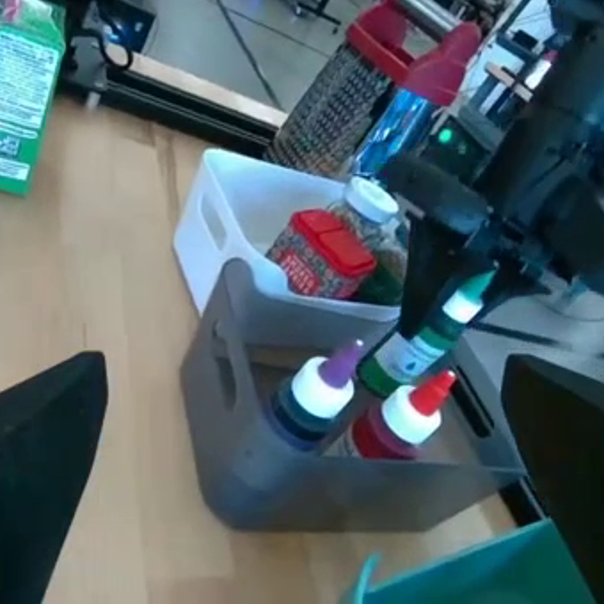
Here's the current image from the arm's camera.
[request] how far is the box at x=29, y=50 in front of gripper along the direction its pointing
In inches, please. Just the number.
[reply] 11
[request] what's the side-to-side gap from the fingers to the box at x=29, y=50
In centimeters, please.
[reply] 15 left
